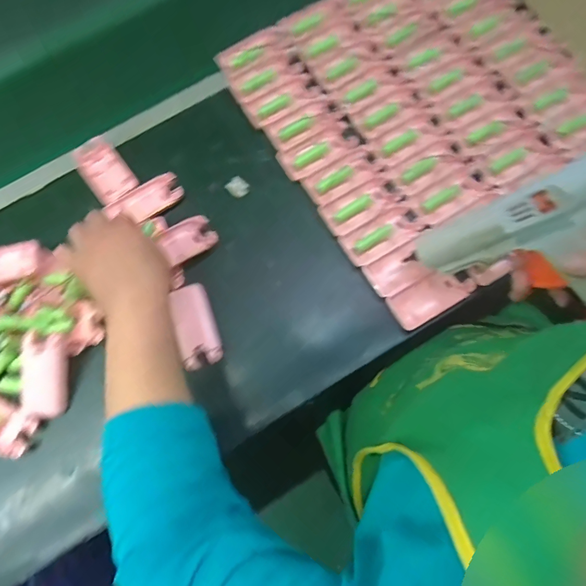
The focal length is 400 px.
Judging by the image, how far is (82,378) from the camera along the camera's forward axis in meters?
0.463

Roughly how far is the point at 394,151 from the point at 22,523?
599mm

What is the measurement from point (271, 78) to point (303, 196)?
0.179m

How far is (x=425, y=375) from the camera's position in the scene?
399 millimetres

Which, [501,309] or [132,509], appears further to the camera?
[501,309]

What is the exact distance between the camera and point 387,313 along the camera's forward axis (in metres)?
0.449

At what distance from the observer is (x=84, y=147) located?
53.1cm

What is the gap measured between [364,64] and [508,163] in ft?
0.786

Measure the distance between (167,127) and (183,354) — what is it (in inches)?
11.56

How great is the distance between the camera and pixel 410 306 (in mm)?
454

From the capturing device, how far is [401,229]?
481mm

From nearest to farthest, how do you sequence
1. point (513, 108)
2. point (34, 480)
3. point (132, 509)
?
point (132, 509)
point (34, 480)
point (513, 108)

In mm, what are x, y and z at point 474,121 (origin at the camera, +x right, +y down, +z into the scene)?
(252, -238, 552)

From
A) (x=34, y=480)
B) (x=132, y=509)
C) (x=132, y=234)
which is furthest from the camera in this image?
(x=34, y=480)

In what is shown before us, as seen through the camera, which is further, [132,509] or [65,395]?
[65,395]

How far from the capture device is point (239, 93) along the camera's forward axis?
54.3 centimetres

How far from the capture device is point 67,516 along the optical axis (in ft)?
1.406

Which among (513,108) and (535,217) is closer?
(535,217)

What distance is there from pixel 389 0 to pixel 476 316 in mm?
562

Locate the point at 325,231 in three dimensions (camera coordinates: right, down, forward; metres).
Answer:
(0.039, -0.074, 0.481)

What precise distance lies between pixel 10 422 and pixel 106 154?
0.344m

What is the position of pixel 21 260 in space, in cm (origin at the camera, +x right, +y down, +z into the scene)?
(-32.1, -3.8, 46.9)

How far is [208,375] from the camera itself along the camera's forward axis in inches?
18.10
